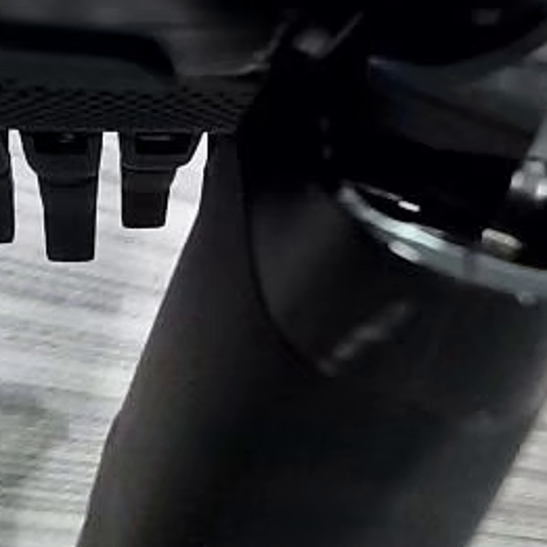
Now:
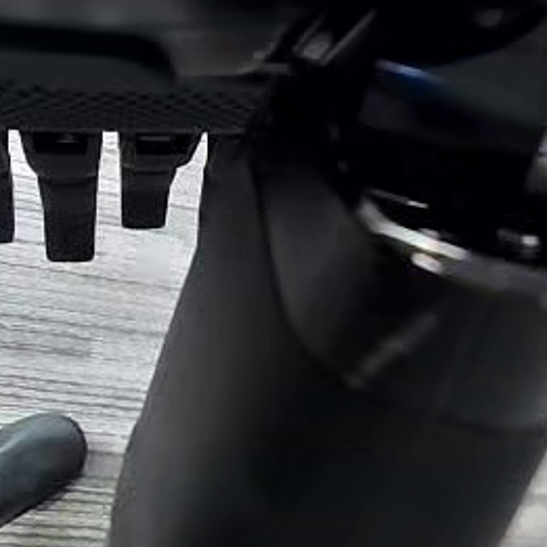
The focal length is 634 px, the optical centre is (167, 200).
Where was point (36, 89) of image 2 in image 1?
on the gripper
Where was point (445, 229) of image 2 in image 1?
on the gripper
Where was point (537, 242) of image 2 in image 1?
on the gripper
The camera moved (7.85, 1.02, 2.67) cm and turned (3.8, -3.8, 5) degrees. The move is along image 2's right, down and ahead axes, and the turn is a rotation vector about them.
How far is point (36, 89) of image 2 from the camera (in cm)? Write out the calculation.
In image 1: it moves with the camera, so can't triangulate
Depth by eye ≈ 7.8 cm
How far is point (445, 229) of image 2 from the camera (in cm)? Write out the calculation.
In image 1: it moves with the camera, so can't triangulate
Depth by eye ≈ 7.3 cm
